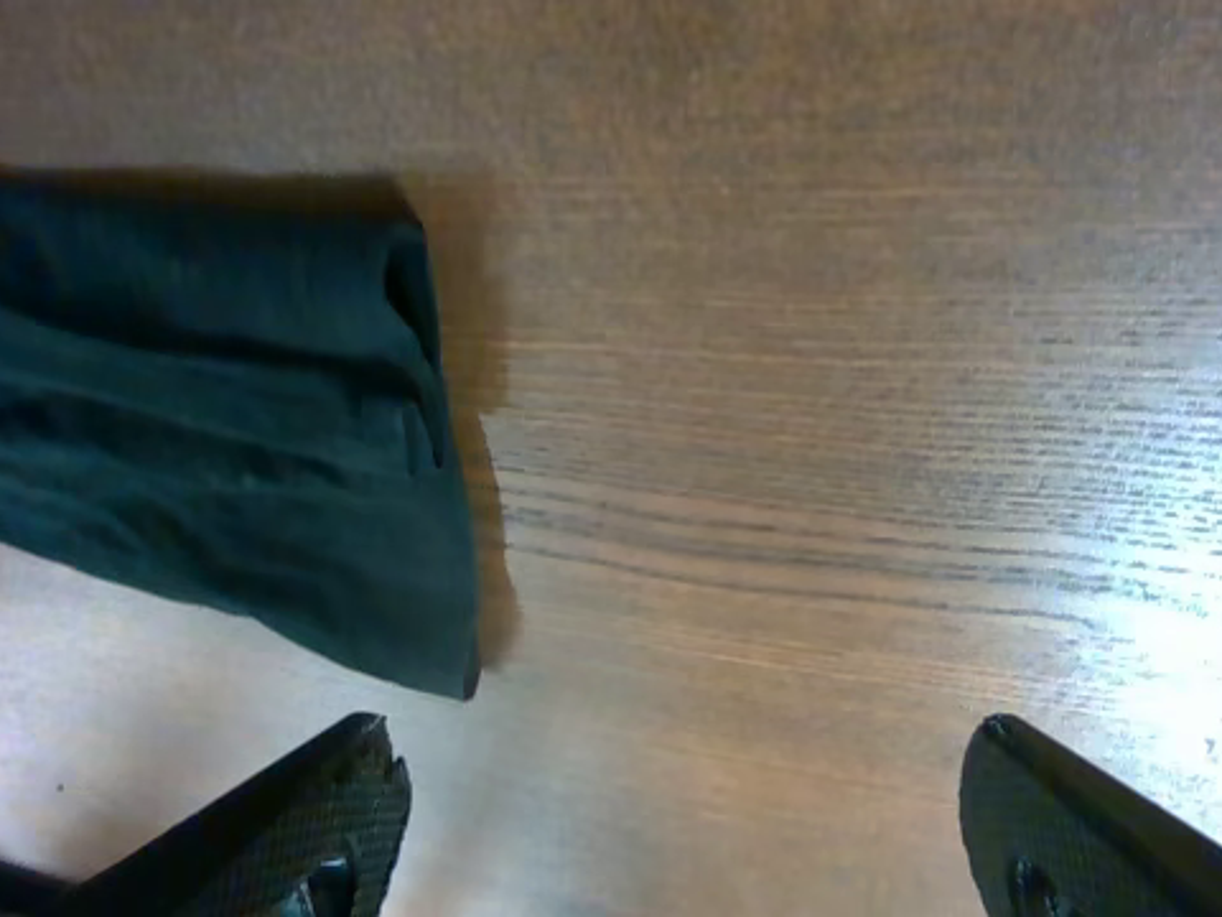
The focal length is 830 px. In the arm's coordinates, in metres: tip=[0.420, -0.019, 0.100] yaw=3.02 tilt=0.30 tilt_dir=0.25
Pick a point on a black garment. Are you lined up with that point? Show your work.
Black garment: at (164, 408)
Spot straight below the gripper: (818, 375)
Gap right in the image: about -0.178 m
Gap up in the image: about -0.028 m
Image right, in the arm's axes = (cos(yaw), sin(yaw)) = (cos(3.02), sin(3.02)) = (-0.993, 0.121)
Image up, in the arm's axes = (-sin(yaw), cos(yaw)) = (-0.121, -0.993)
Move = gap right * image right + gap up * image up = -0.178 * (-0.993, 0.121) + (-0.028) * (-0.121, -0.993) = (0.180, 0.006) m
New position = tip + move = (0.420, -0.019) + (0.180, 0.006) = (0.600, -0.013) m
Distance to move = sqrt(0.180^2 + 0.006^2) = 0.180 m
Lined up (within 0.02 m)? 0.180 >= 0.02, so no
